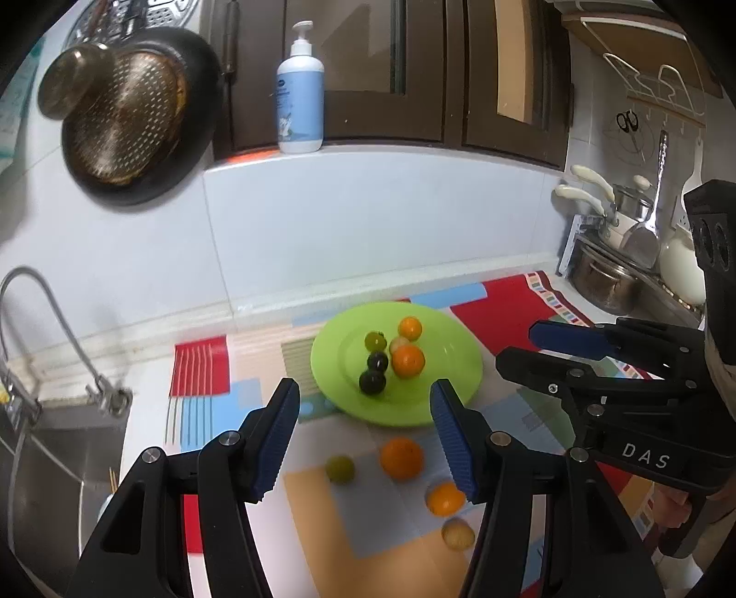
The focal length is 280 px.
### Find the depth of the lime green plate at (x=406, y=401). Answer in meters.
approximately 0.303 m

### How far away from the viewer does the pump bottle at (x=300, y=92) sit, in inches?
approximately 9.8 in

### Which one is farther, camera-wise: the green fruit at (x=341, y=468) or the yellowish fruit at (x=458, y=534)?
the green fruit

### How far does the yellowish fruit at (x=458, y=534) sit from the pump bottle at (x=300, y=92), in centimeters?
approximately 46.9 cm

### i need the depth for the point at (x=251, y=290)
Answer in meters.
approximately 0.373 m

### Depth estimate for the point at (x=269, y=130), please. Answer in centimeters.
approximately 31.0 cm

